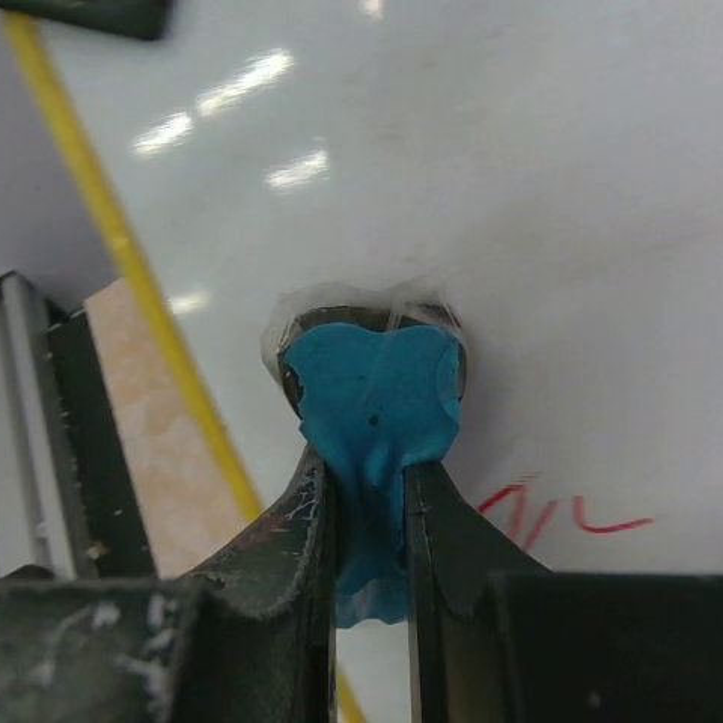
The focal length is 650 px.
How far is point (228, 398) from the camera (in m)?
0.156
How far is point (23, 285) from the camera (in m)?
0.444
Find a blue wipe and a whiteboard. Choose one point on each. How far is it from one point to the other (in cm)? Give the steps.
Blue wipe: pixel (377, 405), depth: about 11.8 cm
Whiteboard: pixel (701, 192), depth: about 12.4 cm
Offset in the image plane: about 7.4 cm
Depth offset = 12.4 - 11.8 = 0.6 cm
Distance = sqrt(offset in the image plane^2 + depth offset^2) = sqrt(7.4^2 + 0.6^2) = 7.4 cm
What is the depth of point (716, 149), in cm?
11.9
